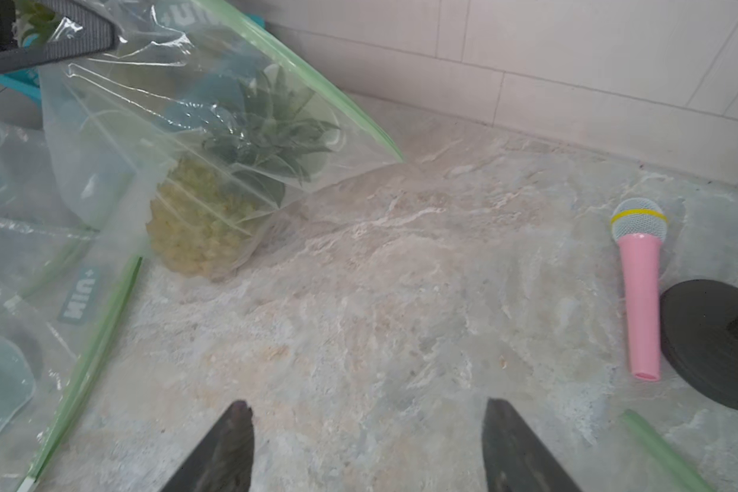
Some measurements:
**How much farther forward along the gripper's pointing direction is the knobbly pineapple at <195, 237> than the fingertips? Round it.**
28cm.

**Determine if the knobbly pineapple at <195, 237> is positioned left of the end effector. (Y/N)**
Y.

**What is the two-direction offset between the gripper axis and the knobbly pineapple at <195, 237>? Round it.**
17cm to the left, then 13cm down.

